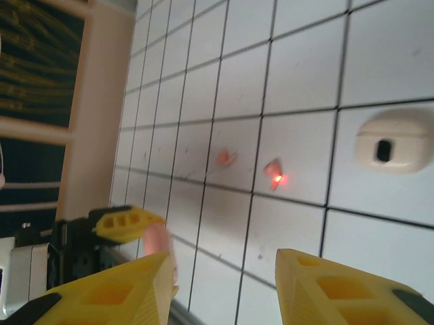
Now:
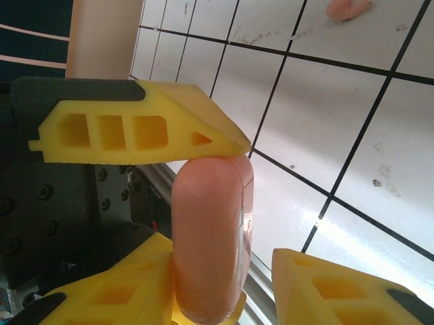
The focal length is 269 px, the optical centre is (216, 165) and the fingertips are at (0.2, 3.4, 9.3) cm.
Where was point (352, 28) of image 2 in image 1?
[229, 170]
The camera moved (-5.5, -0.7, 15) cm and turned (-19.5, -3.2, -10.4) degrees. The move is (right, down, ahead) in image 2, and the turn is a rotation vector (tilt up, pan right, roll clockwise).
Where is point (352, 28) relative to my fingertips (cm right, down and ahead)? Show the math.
Match in image 1: (229, 170)
Lens distortion: small
With the camera's turn undone = (229, 170) rotated by (19.5, 3.2, 10.4) degrees = (253, 80)
Disparity in x = 253 − 352 = -99 px
Pixels from centre = 253 − 216 = 37 px
Depth = (focal length × move right − pixels from centre × move ahead) / disparity = (269 × (-5.5) − 37 × 15) / (-99) = (-1479.5 − 555) / (-99) = -2034.5 / (-99) = 20.6 cm
Right of the camera = (x − centre x) × depth / focal length = (352 − 216) × 20.6 / 269 = 10.4 cm
Down from the camera = (y − centre y) × depth / focal length = (28 − 165) × 20.6 / 269 = -10.5 cm
Offset = (right, down, depth) − fingertips = (10.4, -10.5, 20.6) − (0.2, 3.4, 9.3) = (10.2, -13.9, 11.3) cm
Between the fingers? no
